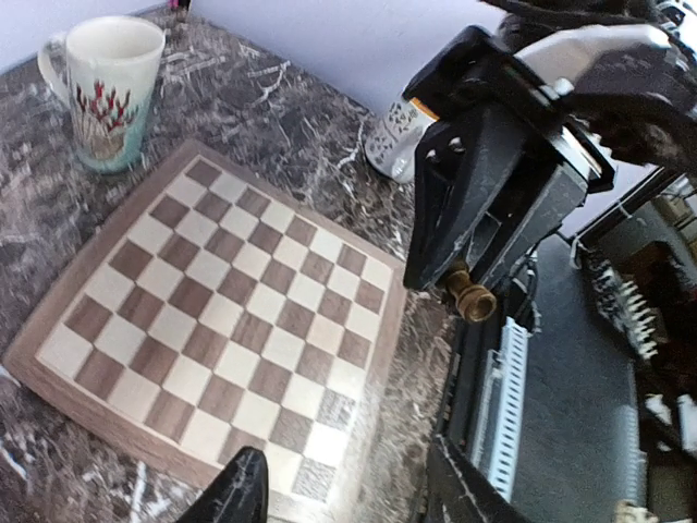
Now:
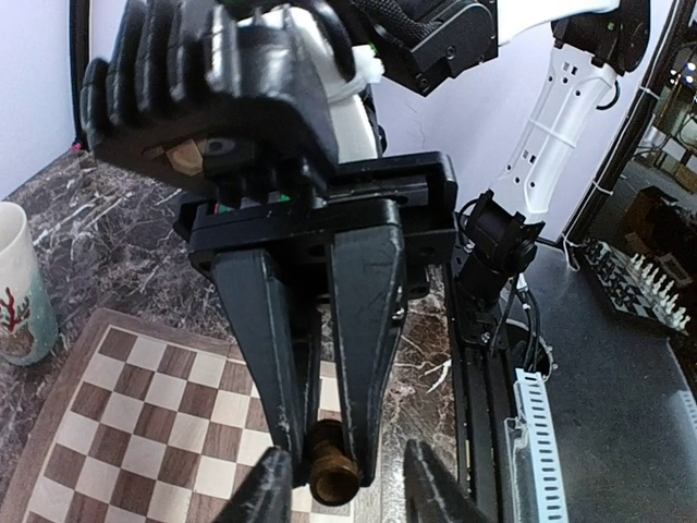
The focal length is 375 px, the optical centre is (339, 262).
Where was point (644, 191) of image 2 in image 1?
[656, 242]
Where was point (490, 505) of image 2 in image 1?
[462, 413]
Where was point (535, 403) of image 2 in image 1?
[515, 349]
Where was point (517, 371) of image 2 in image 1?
[508, 318]
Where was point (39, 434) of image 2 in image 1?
[112, 227]
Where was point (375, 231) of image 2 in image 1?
moved
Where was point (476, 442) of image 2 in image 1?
[465, 357]
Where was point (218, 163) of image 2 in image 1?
moved
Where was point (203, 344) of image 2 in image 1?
[278, 196]
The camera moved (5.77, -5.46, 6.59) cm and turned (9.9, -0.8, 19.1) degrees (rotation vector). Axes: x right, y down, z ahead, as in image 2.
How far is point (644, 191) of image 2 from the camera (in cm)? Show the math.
In image 1: (656, 242)
Lens distortion: too large to triangulate
Depth by eye ≈ 289.7 cm
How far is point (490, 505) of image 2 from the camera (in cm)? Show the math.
In image 1: (462, 413)
Lens distortion: too large to triangulate
Depth by eye ≈ 27.6 cm
